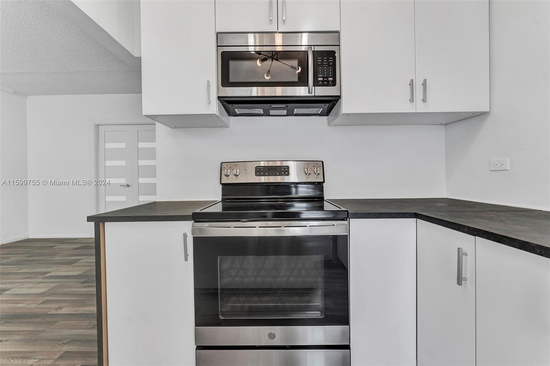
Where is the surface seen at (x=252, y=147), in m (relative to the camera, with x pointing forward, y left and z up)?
(2.24, 0.16, 0.25)

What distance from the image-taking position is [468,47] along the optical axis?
1828 millimetres

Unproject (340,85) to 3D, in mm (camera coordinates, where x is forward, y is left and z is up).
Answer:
(1855, -385, 575)

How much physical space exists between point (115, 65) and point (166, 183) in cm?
254

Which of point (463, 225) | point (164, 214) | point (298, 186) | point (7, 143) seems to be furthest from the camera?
point (7, 143)

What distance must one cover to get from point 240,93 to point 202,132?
537 mm

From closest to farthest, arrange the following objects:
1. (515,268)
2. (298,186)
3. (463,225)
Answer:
(515,268) → (463,225) → (298,186)

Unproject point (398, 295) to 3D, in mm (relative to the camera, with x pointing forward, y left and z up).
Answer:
(1570, -620, -564)

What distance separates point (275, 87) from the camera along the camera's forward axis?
6.08 feet

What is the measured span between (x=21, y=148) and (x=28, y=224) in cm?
130

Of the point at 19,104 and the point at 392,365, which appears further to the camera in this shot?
the point at 19,104

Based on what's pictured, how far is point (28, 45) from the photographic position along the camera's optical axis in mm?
3363

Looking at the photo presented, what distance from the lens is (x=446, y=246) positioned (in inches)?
50.0

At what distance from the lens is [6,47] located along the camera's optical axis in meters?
3.40

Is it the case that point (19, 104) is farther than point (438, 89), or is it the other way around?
point (19, 104)

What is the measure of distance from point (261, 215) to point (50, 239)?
524 cm

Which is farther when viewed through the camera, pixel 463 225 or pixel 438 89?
pixel 438 89

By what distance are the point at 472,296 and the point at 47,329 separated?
2587 mm

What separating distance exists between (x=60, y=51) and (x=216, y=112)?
2.82m

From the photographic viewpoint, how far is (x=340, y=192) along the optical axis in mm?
2236

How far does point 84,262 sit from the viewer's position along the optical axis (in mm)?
3799

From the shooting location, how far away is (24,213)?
5250mm

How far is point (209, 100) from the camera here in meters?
1.83
